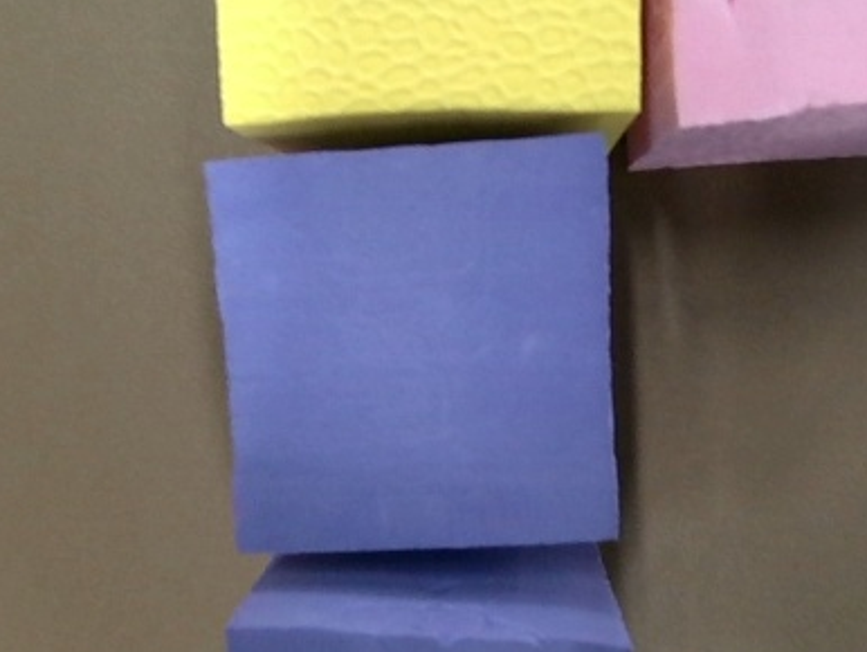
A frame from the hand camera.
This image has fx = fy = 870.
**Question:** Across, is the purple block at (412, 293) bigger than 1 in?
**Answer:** yes

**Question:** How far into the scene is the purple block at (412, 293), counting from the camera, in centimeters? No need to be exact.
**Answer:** 13 cm or so.

